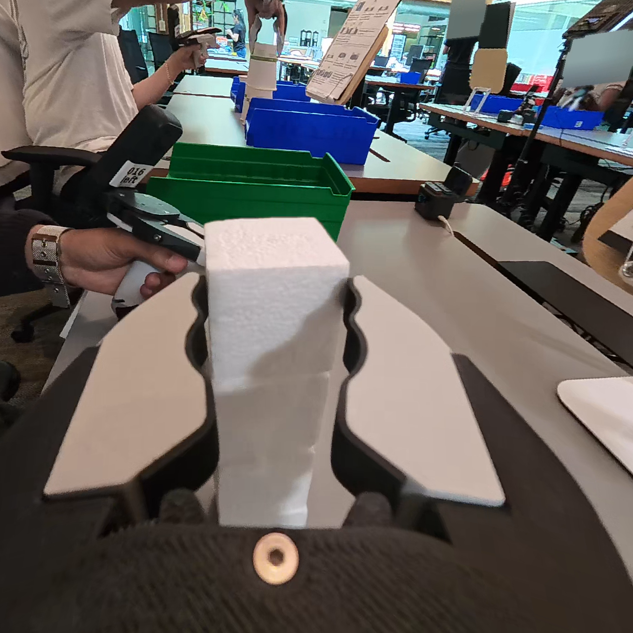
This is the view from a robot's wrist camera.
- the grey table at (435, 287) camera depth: 0.540 m
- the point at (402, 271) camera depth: 0.566 m
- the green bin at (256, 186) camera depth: 0.491 m
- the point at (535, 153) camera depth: 2.112 m
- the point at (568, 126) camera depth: 2.352 m
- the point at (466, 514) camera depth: 0.065 m
